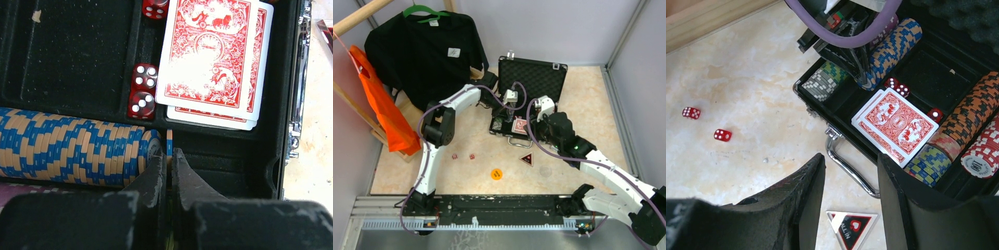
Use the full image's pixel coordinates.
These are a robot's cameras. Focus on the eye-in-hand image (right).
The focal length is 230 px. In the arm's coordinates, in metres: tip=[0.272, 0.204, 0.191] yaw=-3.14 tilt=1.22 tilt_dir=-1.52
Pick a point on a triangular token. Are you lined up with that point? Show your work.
Triangular token: at (851, 228)
Where the gripper would land if lowered straight down: (870, 184)
Gap right in the image ≈ -0.025 m
Gap up in the image ≈ -0.056 m
Image right, in the arm's axes = (cos(yaw), sin(yaw)) = (cos(-3.14), sin(-3.14)) = (-1.000, -0.002)
Image up, in the arm's axes = (-sin(yaw), cos(yaw)) = (0.002, -1.000)
Move = gap right × image right + gap up × image up = -0.025 × (-1.000, -0.002) + (-0.056) × (0.002, -1.000) = (0.025, 0.056) m
Target = tip + move = (0.272, 0.204) + (0.025, 0.056) = (0.297, 0.260) m
Length of the move = √(0.025² + 0.056²) = 0.061 m
Lined up (within 0.02 m)? 0.061 ≥ 0.02, so no
